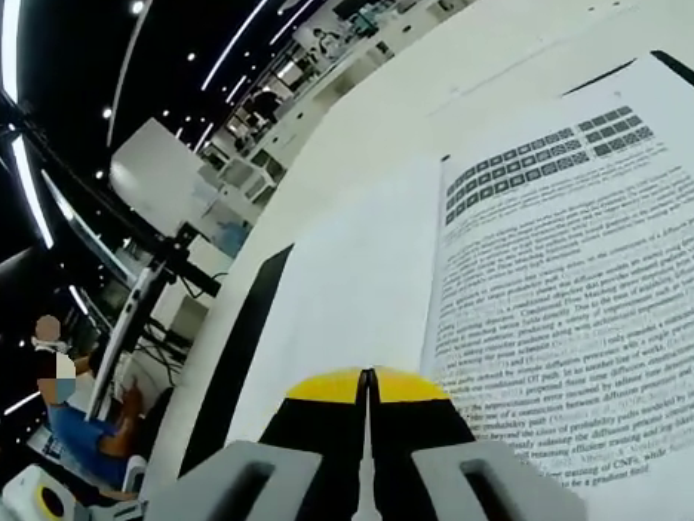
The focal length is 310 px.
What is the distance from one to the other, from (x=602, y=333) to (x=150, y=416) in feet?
6.08

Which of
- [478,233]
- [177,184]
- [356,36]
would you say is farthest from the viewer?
[356,36]

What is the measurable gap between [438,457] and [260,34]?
21.682 ft

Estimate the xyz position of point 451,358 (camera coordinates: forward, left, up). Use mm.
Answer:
(117, -42, -40)

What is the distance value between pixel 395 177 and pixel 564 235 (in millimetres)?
183

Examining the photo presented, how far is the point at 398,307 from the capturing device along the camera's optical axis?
0.529 feet

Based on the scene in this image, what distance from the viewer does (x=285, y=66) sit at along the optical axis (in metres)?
4.94

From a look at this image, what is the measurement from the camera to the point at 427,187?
0.21 meters

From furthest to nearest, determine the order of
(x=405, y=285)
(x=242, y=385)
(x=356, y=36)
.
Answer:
(x=356, y=36), (x=242, y=385), (x=405, y=285)

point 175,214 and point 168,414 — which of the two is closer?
point 168,414

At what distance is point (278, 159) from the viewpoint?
8.995 ft

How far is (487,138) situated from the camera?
18.3cm

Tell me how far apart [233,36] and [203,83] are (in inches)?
43.83

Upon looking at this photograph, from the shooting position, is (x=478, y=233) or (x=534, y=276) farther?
(x=478, y=233)

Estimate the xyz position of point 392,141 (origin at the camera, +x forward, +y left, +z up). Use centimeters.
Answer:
(34.1, -5.2, 13.7)

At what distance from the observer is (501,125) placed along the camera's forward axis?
179 millimetres

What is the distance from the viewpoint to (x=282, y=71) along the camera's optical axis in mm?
4978

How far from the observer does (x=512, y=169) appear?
0.483 feet

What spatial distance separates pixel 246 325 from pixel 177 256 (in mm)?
306

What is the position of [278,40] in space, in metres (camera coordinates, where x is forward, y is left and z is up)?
(4.889, 1.404, 4.215)

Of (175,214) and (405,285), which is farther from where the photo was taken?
(175,214)

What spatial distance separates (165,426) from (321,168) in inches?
19.48

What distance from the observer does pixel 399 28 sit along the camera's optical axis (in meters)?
1.68
